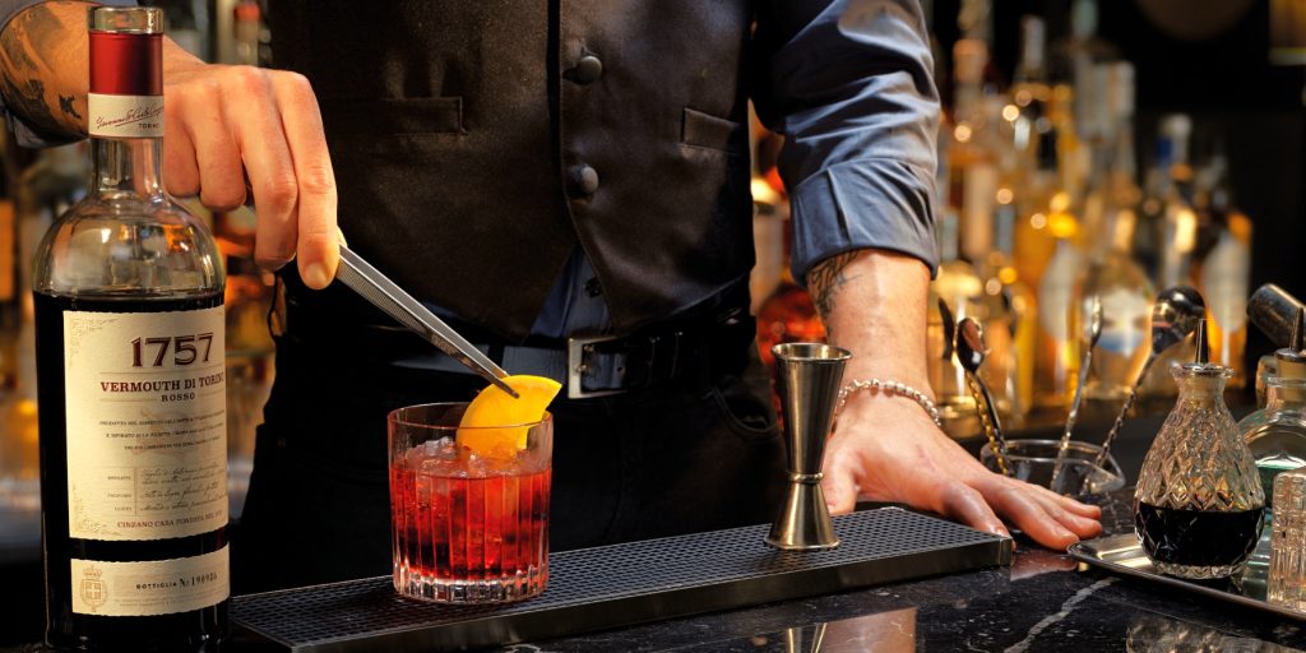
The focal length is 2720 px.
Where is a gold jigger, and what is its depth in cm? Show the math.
Pixel: (806, 439)
Opposite edges: (801, 549), (811, 342)
Size in the image = sqrt((811 - 801)^2 + (549 - 342)^2) = 207 px
Real size ≈ 10.8 cm
Distance = focal length * real size / size in the image = 2720 * 10.8 / 207 = 141.9 cm
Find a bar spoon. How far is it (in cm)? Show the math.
Pixel: (1079, 387)
Opposite edges: (1052, 489), (1100, 297)
Size in the image = sqrt((1100 - 1052)^2 + (489 - 297)^2) = 198 px
Real size ≈ 12.9 cm
Distance = focal length * real size / size in the image = 2720 * 12.9 / 198 = 177.2 cm
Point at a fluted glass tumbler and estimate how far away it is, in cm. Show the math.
Pixel: (467, 508)
Opposite edges: (435, 403), (498, 602)
Size in the image = sqrt((498 - 435)^2 + (602 - 403)^2) = 209 px
Real size ≈ 10.1 cm
Distance = focal length * real size / size in the image = 2720 * 10.1 / 209 = 131.4 cm
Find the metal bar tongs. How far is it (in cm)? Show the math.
Pixel: (416, 316)
Opposite edges: (339, 259), (518, 397)
Size in the image = sqrt((518 - 339)^2 + (397 - 259)^2) = 226 px
Real size ≈ 11.0 cm
Distance = focal length * real size / size in the image = 2720 * 11.0 / 226 = 132.4 cm
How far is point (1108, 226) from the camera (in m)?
2.964
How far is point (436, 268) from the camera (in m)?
1.732
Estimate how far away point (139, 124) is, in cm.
124.3
